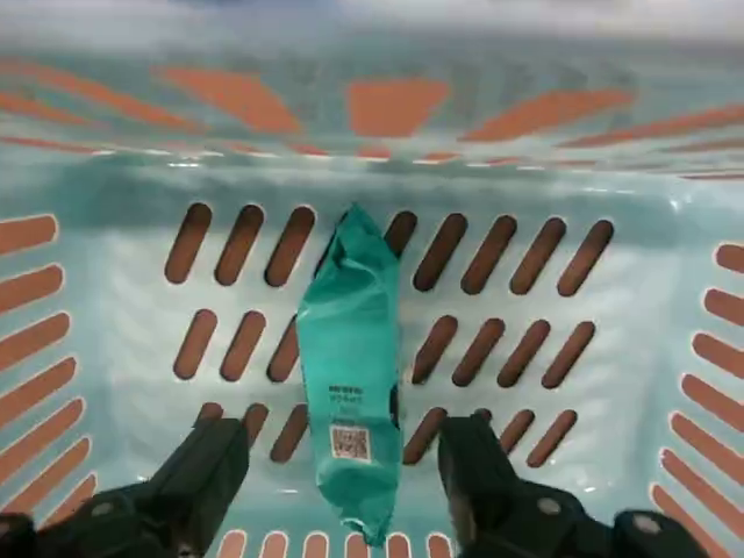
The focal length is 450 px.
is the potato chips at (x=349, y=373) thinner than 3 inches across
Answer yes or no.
Yes.
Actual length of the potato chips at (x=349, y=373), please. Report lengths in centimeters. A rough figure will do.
13 centimeters.
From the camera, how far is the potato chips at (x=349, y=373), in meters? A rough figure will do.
0.16 meters.
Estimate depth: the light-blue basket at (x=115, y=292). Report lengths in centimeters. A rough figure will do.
20 centimeters.
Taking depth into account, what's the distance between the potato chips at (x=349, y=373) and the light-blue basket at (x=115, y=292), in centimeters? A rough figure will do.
12 centimeters.
